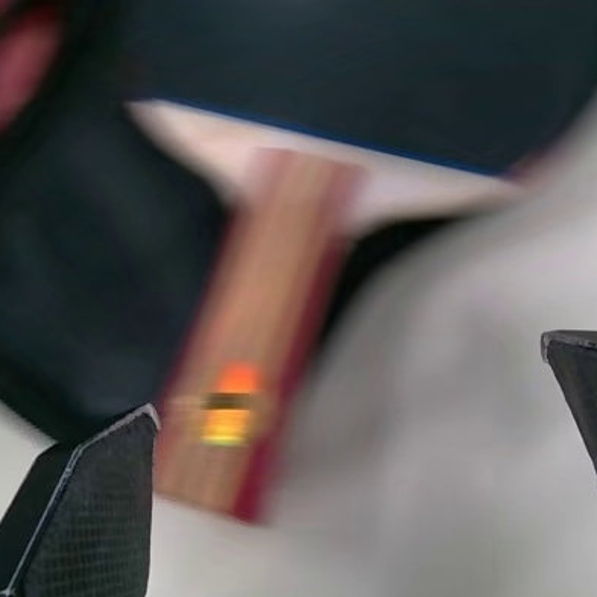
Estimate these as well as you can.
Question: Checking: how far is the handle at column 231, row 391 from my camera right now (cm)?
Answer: 14.5 cm

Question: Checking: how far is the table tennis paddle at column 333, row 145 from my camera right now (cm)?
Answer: 17.3 cm

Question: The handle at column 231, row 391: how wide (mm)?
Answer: 29 mm

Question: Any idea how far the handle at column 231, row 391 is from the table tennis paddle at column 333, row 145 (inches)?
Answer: 3.1 in

